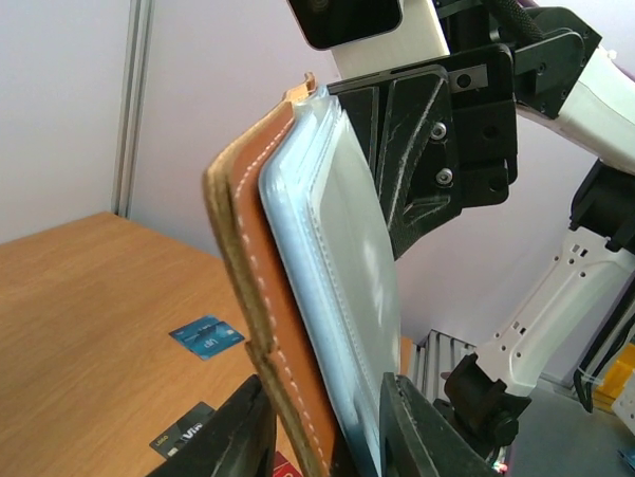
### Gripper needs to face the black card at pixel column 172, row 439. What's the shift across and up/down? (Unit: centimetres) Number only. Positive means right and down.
(-17.5, +31.7)

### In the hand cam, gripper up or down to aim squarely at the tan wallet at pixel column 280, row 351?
up

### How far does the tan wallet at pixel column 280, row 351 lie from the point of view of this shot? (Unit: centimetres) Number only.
6.8

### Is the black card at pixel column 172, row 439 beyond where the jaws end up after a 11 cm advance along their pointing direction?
Yes.

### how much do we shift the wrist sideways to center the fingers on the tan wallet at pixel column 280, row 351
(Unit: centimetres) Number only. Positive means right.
-0.8

